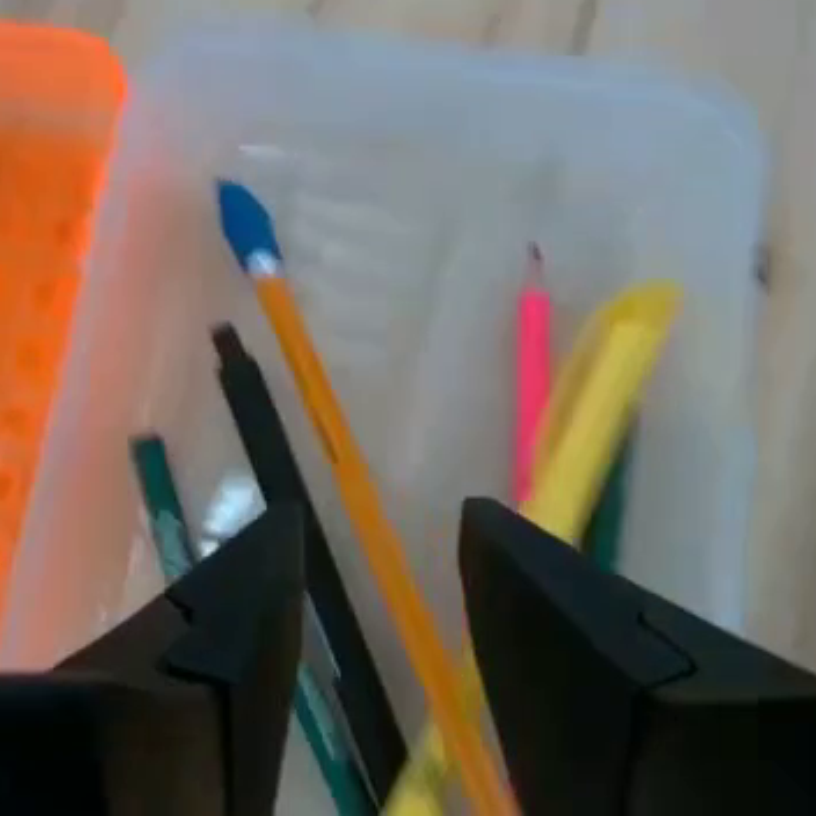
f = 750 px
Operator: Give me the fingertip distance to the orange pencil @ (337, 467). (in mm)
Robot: 64 mm
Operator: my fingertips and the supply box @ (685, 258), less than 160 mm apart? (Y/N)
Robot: Y
